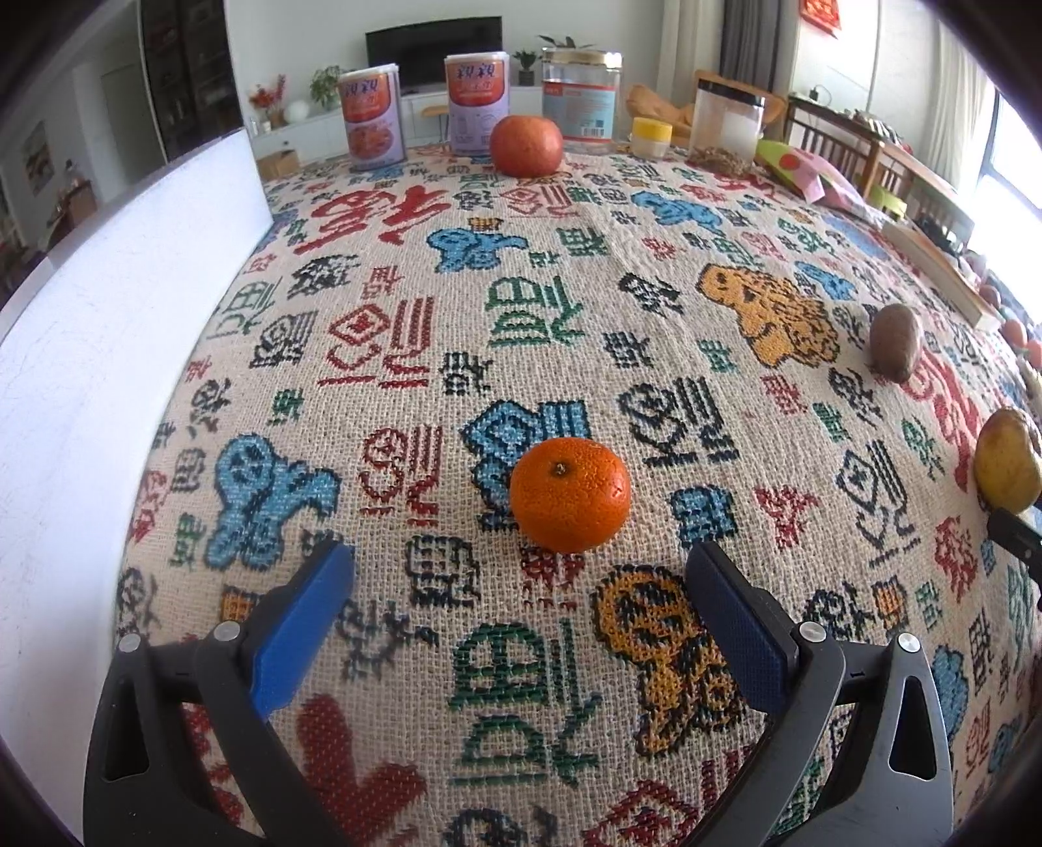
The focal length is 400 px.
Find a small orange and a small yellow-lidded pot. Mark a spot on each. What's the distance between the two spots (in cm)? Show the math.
Small orange: pixel (570, 492), depth: about 9.8 cm
Small yellow-lidded pot: pixel (651, 135), depth: about 33.8 cm
Difference in the image plane: about 36.8 cm
Depth difference = 33.8 - 9.8 = 24.0 cm
Total distance = sqrt(difference in the image plane^2 + depth difference^2) = sqrt(36.8^2 + 24.0^2) = 43.9 cm
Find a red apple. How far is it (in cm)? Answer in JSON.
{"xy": [526, 145], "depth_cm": 27.2}
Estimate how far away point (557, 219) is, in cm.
24.0
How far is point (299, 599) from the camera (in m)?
0.08
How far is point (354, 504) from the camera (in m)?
0.12
